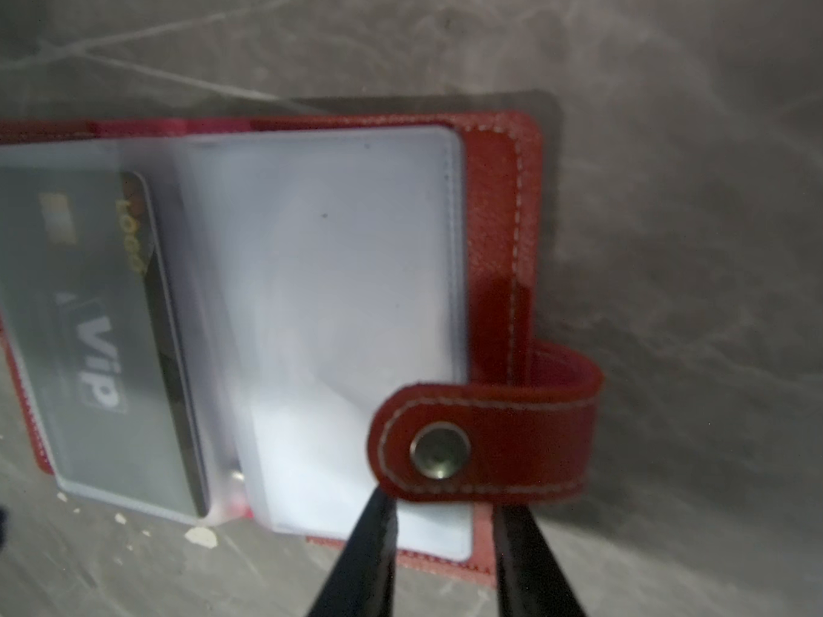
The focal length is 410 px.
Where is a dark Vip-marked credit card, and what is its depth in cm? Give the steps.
Position in the image: (61, 225)
Edges: (47, 168), (131, 505)
Size in pixels = √((131 - 47)² + (505 - 168)²) = 347 px
Real size ≈ 8.9 cm
Distance from the camera = focal length × real size / size in pixels = 410 × 8.9 / 347 = 10.5 cm
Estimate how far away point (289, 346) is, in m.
0.097
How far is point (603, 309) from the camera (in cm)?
7.9
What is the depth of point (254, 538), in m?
0.128
